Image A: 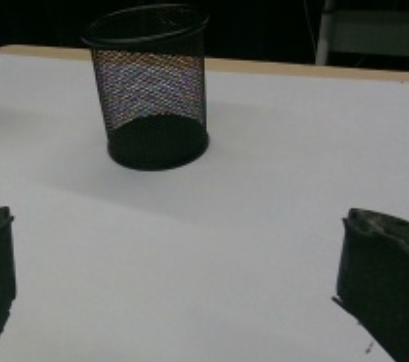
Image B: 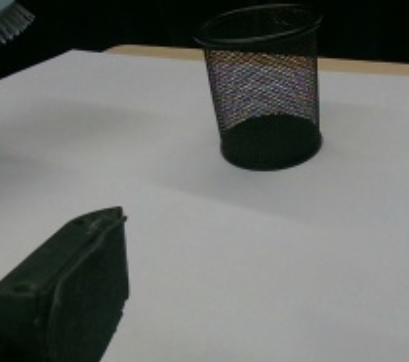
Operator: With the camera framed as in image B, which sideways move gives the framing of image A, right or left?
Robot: Right
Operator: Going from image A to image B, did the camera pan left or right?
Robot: Left
